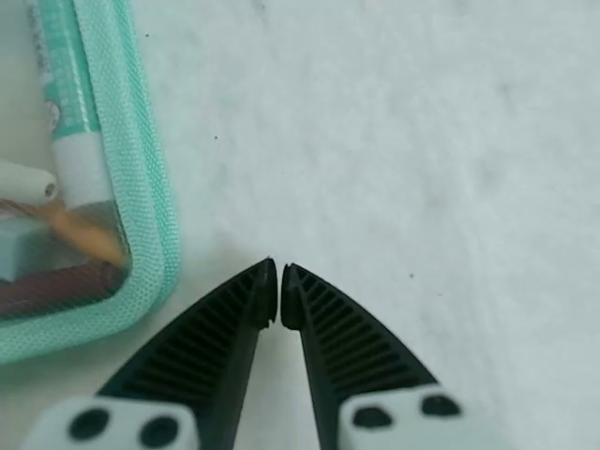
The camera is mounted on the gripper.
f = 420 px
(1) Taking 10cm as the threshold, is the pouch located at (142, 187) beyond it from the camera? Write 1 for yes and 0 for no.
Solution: 1
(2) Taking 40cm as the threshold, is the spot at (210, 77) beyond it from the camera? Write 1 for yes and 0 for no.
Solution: 0
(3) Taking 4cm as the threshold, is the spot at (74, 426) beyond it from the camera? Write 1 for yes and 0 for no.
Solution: 1
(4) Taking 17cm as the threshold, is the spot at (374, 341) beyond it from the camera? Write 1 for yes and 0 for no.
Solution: 0
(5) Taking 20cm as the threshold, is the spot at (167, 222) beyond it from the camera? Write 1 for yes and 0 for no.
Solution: 0
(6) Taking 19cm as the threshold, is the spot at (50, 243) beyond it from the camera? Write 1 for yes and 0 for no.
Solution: 0
